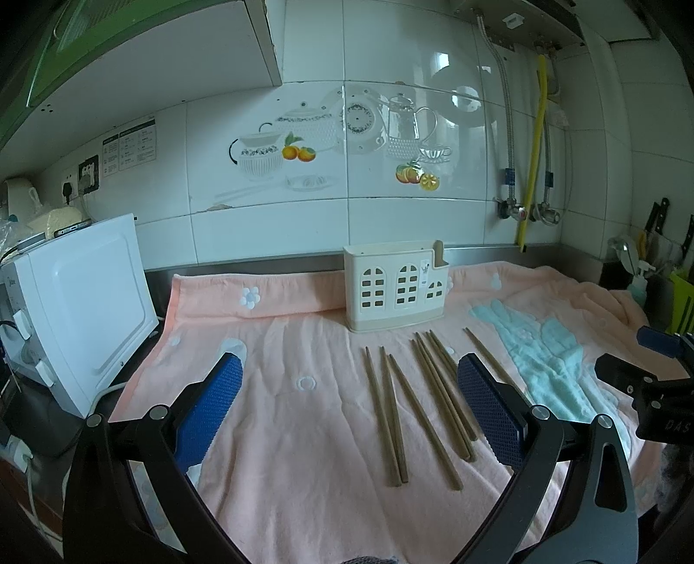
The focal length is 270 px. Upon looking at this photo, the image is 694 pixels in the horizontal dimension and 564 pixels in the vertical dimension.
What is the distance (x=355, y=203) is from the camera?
20.72 inches

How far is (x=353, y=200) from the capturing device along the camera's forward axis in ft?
1.718

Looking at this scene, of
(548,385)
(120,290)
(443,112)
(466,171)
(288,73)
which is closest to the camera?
(548,385)

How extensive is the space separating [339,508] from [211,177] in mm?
569

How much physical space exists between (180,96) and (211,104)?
72 millimetres

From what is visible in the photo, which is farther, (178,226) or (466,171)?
(466,171)

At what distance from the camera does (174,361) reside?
1.222 feet

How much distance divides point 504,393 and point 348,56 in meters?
0.606

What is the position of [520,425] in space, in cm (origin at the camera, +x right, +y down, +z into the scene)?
(5.0, 4.3, 5.9)

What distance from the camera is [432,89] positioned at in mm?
455

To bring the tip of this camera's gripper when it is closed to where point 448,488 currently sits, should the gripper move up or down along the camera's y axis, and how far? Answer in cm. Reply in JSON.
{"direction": "down", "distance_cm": 16.6}

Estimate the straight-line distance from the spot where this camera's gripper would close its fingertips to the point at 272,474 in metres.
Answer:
0.196

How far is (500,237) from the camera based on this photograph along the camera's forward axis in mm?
603

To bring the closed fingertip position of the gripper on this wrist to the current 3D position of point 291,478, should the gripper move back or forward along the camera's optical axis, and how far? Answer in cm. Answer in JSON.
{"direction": "forward", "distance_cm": 7.7}

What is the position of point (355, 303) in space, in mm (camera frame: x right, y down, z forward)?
(9, 38, 455)

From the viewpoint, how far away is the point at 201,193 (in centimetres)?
46.7

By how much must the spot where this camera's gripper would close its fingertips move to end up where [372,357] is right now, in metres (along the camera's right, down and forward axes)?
(0.035, 0.084, 0.271)

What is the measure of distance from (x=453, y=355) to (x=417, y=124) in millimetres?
457

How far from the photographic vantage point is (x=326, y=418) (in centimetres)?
28.8

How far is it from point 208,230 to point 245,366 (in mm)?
298

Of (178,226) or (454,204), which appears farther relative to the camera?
(454,204)

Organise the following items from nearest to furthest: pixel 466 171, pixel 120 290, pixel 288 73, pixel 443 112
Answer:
pixel 120 290 < pixel 288 73 < pixel 443 112 < pixel 466 171

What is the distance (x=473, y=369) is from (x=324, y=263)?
1.508 ft

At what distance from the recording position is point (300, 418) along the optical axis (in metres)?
0.286

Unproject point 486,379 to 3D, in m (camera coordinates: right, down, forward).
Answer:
(0.050, 0.036, 0.084)

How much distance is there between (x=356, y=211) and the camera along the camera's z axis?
533 millimetres

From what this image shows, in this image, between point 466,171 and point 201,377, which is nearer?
point 201,377
